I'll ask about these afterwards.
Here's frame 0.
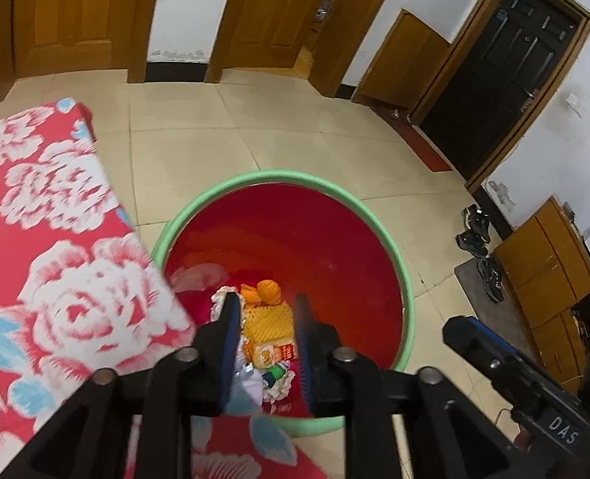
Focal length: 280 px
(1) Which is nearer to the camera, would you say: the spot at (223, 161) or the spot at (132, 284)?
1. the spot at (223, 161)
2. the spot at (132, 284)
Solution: 2. the spot at (132, 284)
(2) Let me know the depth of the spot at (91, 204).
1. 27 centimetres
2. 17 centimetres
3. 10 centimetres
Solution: 2. 17 centimetres
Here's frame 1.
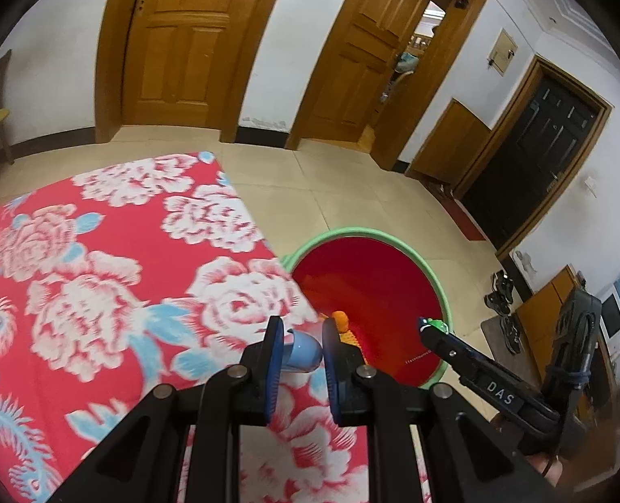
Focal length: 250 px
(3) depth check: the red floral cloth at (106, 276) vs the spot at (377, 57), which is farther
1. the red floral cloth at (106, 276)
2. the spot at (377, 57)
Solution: 2. the spot at (377, 57)
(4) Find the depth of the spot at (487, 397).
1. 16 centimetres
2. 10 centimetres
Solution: 2. 10 centimetres
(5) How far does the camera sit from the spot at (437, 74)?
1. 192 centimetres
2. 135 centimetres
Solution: 2. 135 centimetres
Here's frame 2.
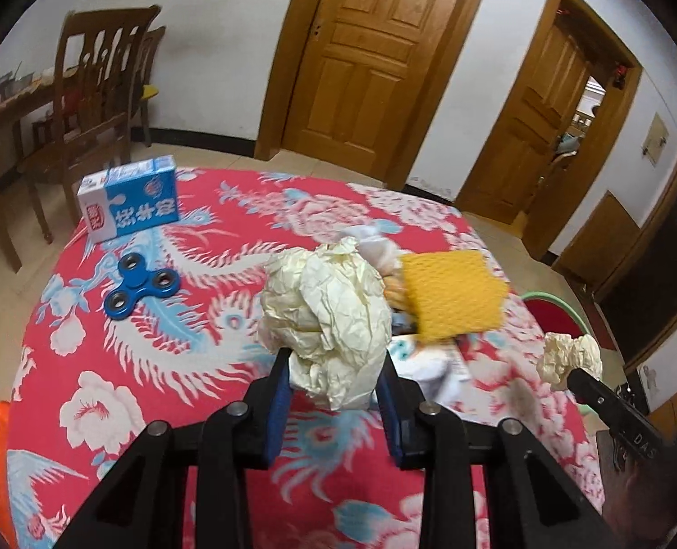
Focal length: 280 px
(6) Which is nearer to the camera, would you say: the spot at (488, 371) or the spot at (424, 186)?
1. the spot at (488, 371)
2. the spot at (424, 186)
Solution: 1. the spot at (488, 371)
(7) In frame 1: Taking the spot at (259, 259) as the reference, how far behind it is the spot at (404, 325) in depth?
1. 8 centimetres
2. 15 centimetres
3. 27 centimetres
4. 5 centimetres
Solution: 2. 15 centimetres
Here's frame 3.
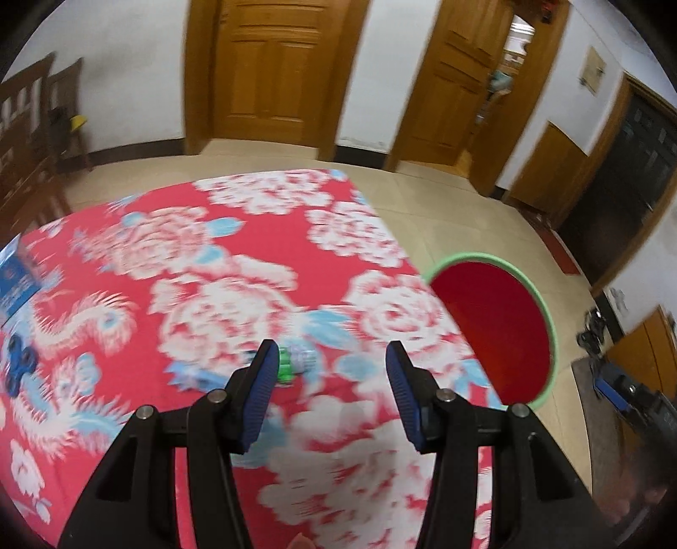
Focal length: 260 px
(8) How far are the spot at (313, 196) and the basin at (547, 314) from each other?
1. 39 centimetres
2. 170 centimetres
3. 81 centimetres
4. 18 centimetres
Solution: 1. 39 centimetres
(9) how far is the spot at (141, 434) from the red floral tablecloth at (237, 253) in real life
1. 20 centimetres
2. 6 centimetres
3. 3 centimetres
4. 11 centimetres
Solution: 1. 20 centimetres
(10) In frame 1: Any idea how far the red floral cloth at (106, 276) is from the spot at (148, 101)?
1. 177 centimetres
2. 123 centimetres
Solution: 1. 177 centimetres
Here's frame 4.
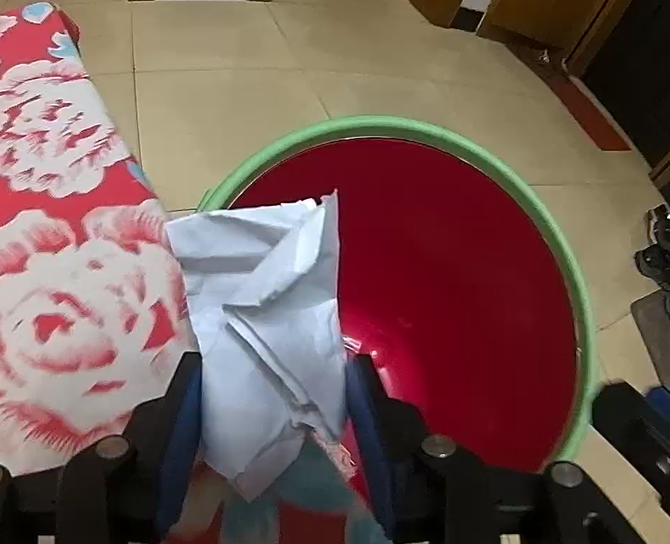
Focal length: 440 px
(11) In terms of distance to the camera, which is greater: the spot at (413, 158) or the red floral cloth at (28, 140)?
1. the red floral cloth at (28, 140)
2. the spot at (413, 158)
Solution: 2. the spot at (413, 158)
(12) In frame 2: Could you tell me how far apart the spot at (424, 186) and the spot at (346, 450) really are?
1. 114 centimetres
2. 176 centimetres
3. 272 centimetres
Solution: 2. 176 centimetres
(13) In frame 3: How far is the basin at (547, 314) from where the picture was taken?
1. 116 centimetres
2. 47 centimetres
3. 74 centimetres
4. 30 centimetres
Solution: 4. 30 centimetres
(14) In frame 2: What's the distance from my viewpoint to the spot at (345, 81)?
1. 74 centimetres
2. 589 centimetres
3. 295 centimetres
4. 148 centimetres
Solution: 4. 148 centimetres
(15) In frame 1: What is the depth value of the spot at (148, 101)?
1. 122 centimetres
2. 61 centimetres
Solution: 1. 122 centimetres
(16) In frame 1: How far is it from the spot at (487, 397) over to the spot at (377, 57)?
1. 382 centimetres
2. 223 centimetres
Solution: 2. 223 centimetres
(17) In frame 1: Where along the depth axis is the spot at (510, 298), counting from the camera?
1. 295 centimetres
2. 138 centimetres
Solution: 2. 138 centimetres
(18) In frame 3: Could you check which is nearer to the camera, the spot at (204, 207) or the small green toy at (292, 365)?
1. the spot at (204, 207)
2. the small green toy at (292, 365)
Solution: 2. the small green toy at (292, 365)
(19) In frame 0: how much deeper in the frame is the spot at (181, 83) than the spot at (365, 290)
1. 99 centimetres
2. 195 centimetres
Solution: 1. 99 centimetres
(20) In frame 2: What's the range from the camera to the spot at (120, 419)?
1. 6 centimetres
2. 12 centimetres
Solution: 2. 12 centimetres
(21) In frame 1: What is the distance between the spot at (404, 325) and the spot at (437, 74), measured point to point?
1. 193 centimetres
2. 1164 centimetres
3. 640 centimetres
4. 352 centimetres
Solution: 1. 193 centimetres
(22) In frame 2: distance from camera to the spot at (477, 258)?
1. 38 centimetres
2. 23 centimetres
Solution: 2. 23 centimetres
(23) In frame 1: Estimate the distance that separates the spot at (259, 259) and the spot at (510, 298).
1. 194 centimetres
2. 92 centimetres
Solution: 1. 194 centimetres
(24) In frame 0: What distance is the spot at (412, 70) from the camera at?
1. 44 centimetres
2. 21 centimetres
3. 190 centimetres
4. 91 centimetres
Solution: 3. 190 centimetres
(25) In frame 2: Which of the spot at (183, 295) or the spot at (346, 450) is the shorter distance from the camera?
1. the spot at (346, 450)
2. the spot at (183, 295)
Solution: 1. the spot at (346, 450)
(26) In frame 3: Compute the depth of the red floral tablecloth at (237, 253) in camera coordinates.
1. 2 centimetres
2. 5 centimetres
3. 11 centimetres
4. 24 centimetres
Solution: 4. 24 centimetres
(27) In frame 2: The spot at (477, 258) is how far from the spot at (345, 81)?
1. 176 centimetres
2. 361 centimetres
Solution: 1. 176 centimetres
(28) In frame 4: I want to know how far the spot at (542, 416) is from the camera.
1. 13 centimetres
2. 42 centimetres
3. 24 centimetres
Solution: 3. 24 centimetres
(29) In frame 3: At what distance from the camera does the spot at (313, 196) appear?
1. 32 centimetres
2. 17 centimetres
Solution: 1. 32 centimetres
